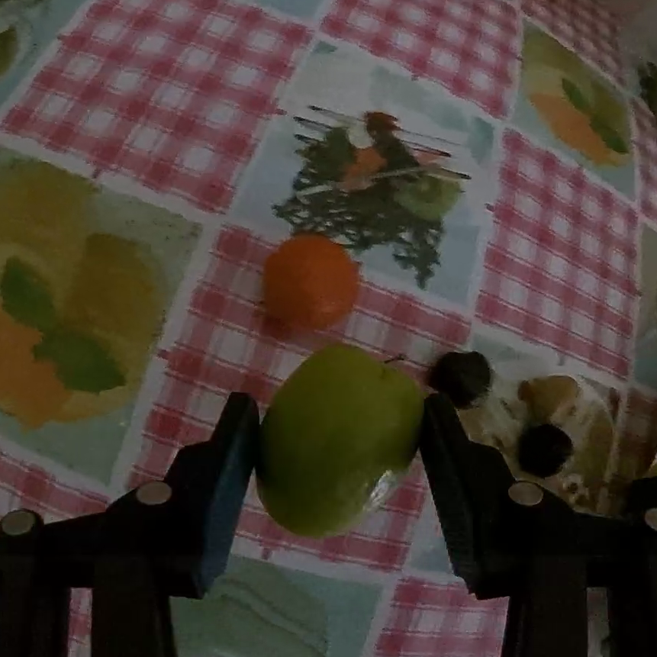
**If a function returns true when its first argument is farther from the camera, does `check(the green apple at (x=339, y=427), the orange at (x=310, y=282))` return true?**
no

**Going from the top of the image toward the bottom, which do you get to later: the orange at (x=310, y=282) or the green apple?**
the green apple

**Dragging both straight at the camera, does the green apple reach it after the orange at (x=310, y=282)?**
no

